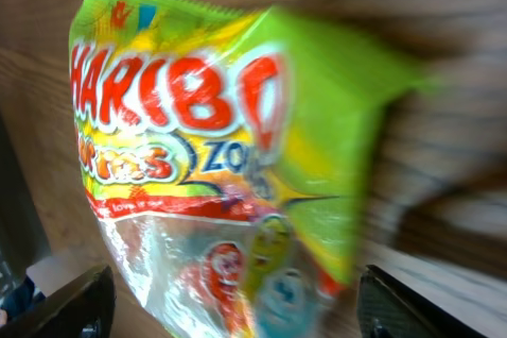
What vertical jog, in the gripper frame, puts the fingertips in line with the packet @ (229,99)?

Up: 0.047 m.

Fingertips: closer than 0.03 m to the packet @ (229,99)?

No.

